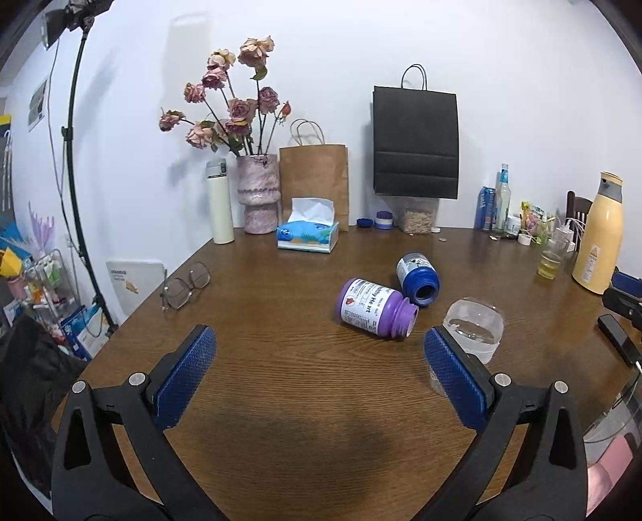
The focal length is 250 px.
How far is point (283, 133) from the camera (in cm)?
71.2
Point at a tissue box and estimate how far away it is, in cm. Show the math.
Location: (304, 236)
Edges: (307, 221), (307, 250)
Apparent size = 250 − 221 = 29 px
Actual size ≈ 7.0 cm
Distance from the camera = focal length × actual size ÷ apparent size = 250 × 7.0 ÷ 29 = 60.3 cm
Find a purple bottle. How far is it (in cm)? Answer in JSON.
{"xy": [375, 308], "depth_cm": 29.1}
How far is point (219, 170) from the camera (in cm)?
58.4
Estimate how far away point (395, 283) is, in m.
0.450
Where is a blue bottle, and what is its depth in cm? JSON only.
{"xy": [417, 277], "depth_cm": 35.7}
